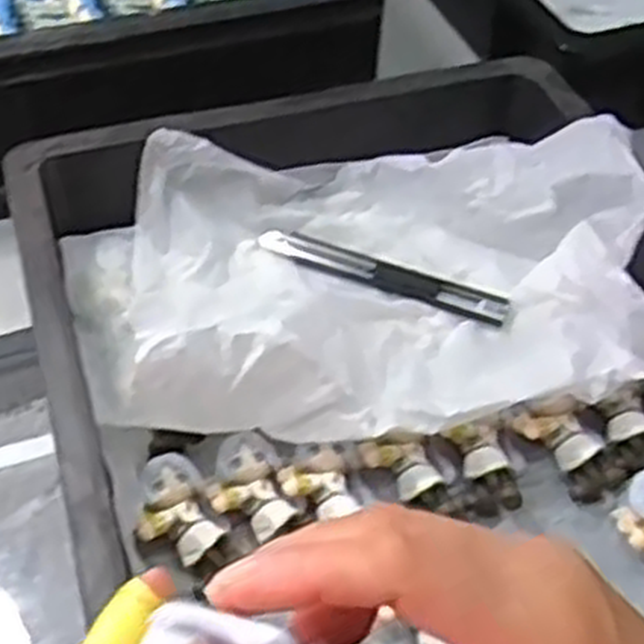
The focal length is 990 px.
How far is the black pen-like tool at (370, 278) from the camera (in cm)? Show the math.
Opposite edges: (258, 238), (511, 316)
True size across the view: about 14.2 cm
Apparent size = sqrt((511 - 258)^2 + (316 - 238)^2) = 265 px
Distance from the camera = focal length * true size / apparent size = 990 * 14.2 / 265 = 53.0 cm
